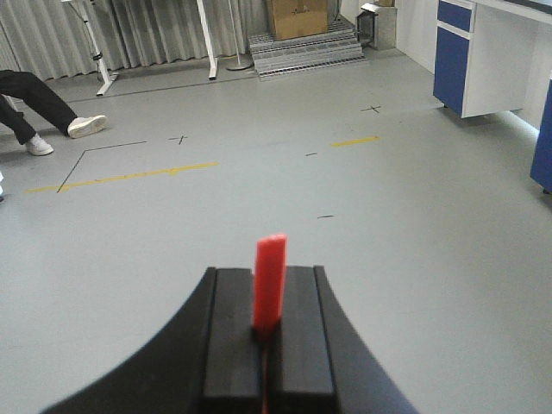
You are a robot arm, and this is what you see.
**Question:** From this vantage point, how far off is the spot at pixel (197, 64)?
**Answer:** About 14.1 ft.

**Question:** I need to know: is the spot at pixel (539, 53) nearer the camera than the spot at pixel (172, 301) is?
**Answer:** no

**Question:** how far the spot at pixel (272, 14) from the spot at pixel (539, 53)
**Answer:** Looks like 7.5 ft.

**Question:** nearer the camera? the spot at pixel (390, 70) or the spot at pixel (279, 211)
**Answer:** The spot at pixel (279, 211) sits closer.

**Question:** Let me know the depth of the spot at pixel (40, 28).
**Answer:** Roughly 13.6 ft.

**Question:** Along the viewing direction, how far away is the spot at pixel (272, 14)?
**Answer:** The camera is 12.4 ft from the spot at pixel (272, 14).

